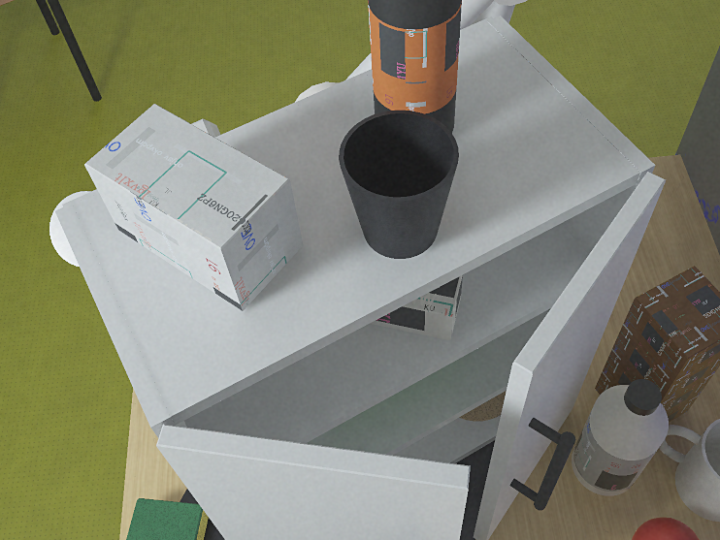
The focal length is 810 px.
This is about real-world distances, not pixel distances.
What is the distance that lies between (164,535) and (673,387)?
527 millimetres

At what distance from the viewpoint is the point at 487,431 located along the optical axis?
886 mm

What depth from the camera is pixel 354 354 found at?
65.3 cm

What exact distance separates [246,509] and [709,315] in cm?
45.1

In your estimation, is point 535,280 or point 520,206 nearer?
point 520,206

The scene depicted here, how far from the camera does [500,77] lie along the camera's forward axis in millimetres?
632

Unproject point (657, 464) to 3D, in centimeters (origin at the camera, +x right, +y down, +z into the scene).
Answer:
(32.0, 21.0, 86.9)

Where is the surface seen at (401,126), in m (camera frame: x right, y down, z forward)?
(0.027, -0.093, 0.519)

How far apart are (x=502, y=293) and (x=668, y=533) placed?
30.5cm

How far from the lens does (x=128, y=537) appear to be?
2.707ft

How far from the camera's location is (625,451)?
74.9 centimetres

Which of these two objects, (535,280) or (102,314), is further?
(535,280)

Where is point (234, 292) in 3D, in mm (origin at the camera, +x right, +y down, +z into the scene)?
(-79, 14, 509)

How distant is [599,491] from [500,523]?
109 millimetres

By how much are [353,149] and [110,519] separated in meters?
1.556

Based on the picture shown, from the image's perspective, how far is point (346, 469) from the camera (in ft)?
1.530

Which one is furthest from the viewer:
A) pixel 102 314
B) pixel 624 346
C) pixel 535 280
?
pixel 624 346

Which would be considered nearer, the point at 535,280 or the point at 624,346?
the point at 535,280

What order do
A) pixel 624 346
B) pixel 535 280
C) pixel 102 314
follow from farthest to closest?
pixel 624 346 → pixel 535 280 → pixel 102 314

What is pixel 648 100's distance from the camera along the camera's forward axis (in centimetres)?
241.9

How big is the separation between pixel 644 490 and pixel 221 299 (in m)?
0.550

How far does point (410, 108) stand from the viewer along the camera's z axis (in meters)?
0.556

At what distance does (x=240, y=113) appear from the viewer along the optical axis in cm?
248.2
